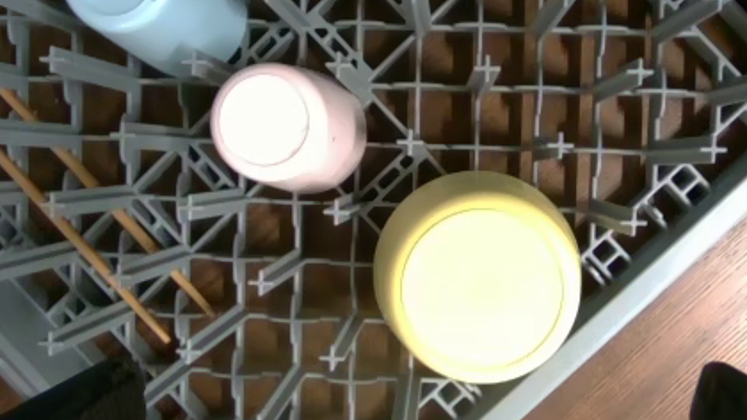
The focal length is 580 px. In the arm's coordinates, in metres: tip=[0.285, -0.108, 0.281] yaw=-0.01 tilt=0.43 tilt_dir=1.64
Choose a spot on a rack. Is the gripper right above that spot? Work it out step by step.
Rack: pixel (742, 72)
Where the gripper would land: (431, 245)
Gap right in the picture ≈ 0.200 m
Gap up in the picture ≈ 0.103 m
Picture right, in the arm's axes = (cos(yaw), sin(yaw)) = (cos(-0.01), sin(-0.01)) = (1.000, -0.010)
Picture up, in the arm's axes = (-sin(yaw), cos(yaw)) = (0.010, 1.000)
Move = gap right × picture right + gap up × picture up = 0.200 × (1.000, -0.010) + 0.103 × (0.010, 1.000) = (0.201, 0.101) m
New position = tip + move = (0.285, -0.108) + (0.201, 0.101) = (0.486, -0.007) m
Length of the move = √(0.201² + 0.101²) = 0.225 m
Lined up (within 0.02 m)? 0.225 ≥ 0.02, so no
